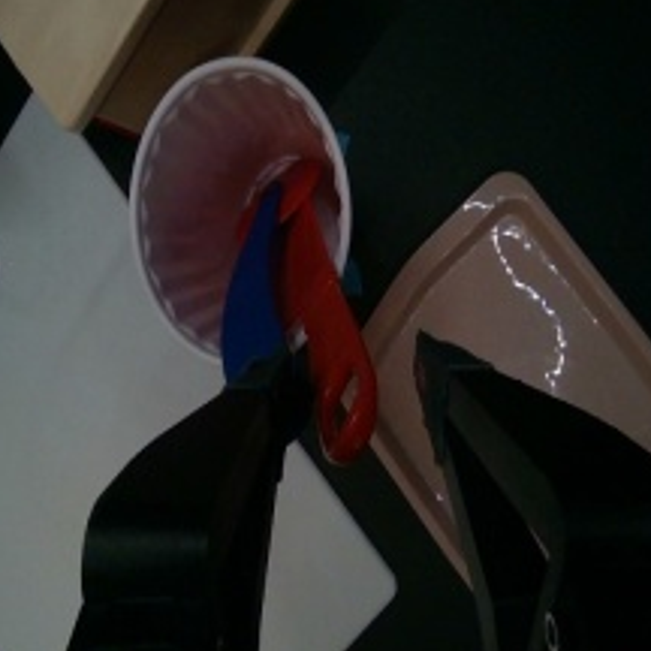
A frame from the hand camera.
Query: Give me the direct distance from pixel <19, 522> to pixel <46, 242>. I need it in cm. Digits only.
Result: 16.7
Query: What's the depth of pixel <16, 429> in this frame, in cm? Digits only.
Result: 37.1
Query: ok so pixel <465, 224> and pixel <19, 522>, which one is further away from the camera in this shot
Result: pixel <19, 522>
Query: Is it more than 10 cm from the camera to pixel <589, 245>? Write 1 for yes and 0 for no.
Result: 1
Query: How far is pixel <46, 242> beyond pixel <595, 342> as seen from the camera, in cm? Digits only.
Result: 7.1
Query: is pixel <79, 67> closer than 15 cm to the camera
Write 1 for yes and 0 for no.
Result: 0
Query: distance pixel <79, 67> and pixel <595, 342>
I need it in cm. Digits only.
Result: 31.0
